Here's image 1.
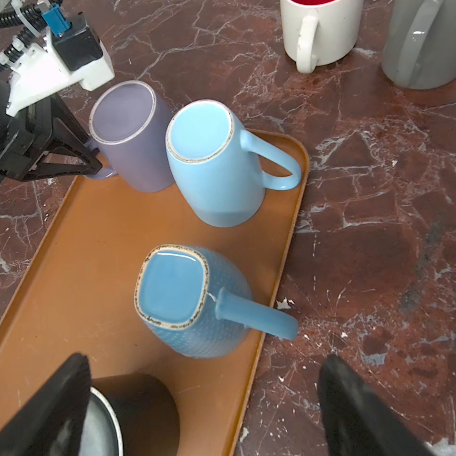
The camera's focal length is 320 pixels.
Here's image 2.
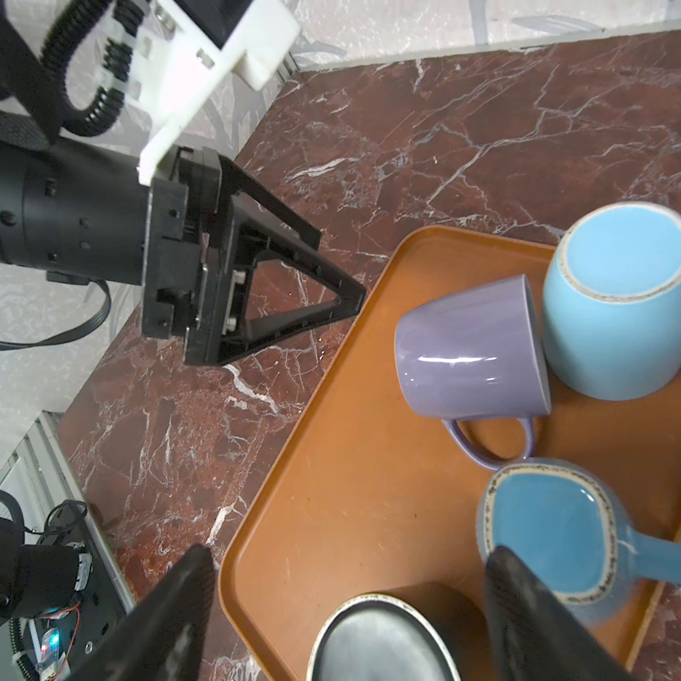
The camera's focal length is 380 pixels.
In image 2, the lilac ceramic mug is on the right.
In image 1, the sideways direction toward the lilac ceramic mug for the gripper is left.
